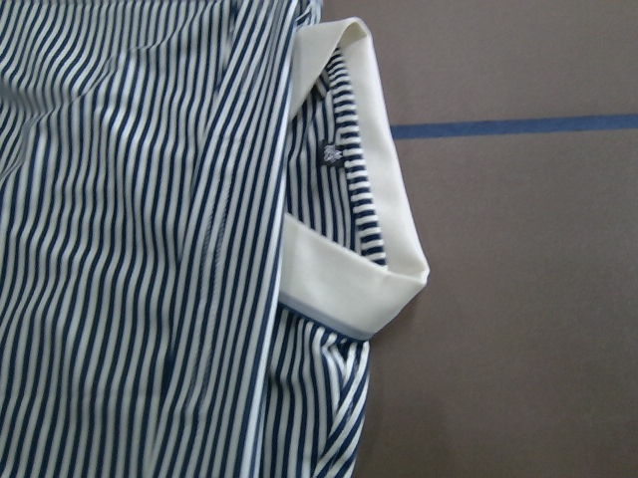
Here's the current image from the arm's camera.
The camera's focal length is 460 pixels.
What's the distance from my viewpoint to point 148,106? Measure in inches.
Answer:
About 10.8 inches.
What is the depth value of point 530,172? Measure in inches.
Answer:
About 10.0 inches.
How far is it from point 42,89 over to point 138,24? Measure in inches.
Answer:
About 2.9 inches.
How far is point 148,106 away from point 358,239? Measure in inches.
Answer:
About 5.9 inches.
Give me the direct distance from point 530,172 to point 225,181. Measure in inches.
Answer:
About 6.5 inches.
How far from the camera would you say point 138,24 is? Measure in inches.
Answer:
About 11.9 inches.
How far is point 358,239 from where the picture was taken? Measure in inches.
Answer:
About 9.2 inches.
